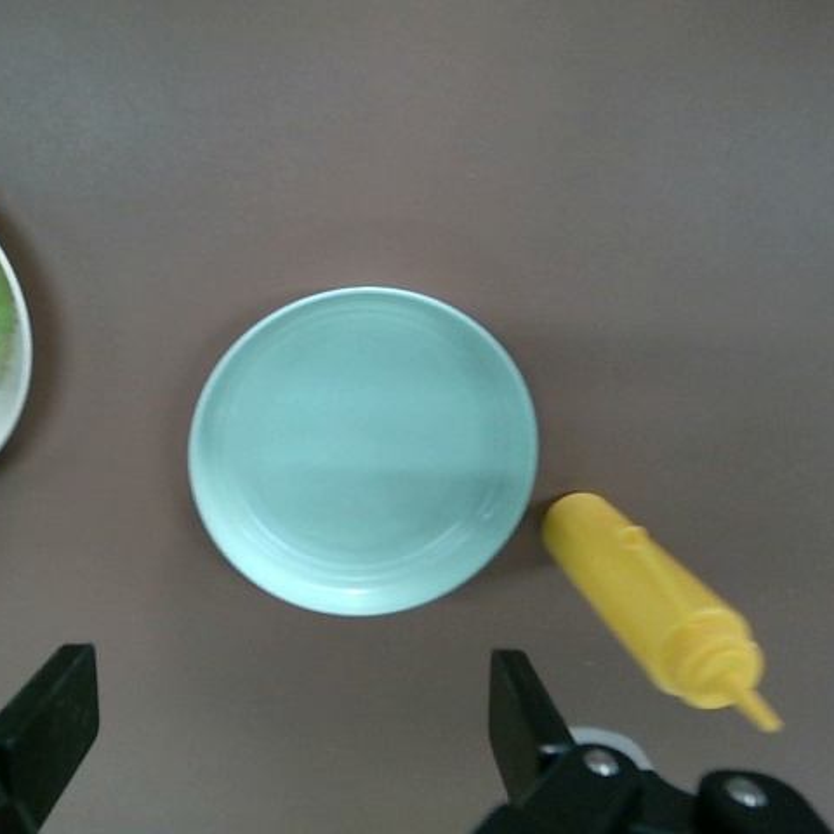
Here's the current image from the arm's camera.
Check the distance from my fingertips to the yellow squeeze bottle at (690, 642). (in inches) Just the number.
8.3
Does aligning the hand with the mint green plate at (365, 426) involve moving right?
Yes.
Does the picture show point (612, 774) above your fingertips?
No.
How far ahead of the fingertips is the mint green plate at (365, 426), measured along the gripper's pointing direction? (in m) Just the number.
0.240
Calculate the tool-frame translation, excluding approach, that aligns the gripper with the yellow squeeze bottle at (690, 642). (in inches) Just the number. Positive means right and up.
[6.4, -2.1]
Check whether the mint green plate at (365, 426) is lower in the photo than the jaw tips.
No.
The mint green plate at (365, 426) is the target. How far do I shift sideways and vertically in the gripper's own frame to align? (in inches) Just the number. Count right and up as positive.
[1.0, 1.1]
